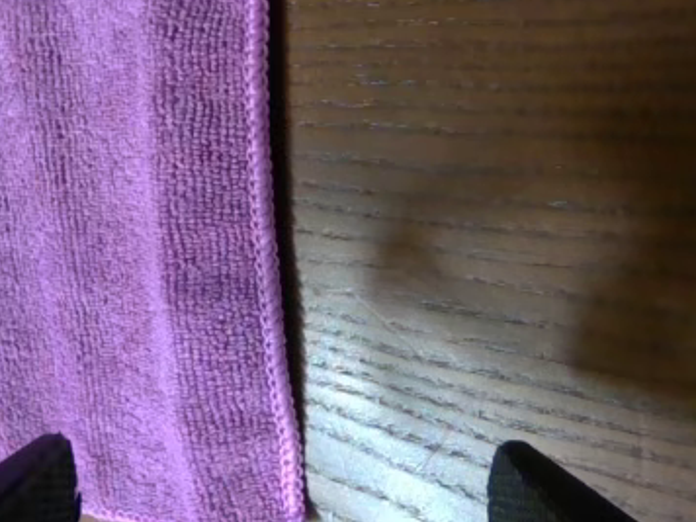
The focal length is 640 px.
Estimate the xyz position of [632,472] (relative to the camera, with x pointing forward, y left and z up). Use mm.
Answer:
(112, -48, -36)

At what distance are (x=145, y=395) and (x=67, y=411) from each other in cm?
3.1

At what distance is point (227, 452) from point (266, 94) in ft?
0.262

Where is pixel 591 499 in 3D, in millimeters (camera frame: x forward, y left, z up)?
(77, -28, -28)

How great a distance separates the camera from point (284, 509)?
5.60 inches

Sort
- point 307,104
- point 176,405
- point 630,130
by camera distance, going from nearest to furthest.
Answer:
point 630,130 → point 307,104 → point 176,405

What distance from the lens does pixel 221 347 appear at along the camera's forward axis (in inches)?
5.39

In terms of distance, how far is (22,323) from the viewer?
170mm

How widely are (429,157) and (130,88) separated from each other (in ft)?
0.235

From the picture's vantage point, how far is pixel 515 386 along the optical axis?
118 millimetres

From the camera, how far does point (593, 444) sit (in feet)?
0.374

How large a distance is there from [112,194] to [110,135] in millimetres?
14

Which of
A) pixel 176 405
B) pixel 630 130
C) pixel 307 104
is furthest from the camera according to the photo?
pixel 176 405

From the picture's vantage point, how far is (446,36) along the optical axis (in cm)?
11.2

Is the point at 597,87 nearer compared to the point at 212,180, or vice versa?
the point at 597,87

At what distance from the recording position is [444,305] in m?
0.121

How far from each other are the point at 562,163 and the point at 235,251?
2.57 inches

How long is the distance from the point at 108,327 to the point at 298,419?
0.057 metres

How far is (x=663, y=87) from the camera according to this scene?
0.100 metres

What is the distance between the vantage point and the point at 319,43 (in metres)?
0.121

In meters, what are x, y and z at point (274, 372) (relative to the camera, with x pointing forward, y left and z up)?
(0.136, 0.016, -0.024)

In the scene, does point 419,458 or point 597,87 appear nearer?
point 597,87
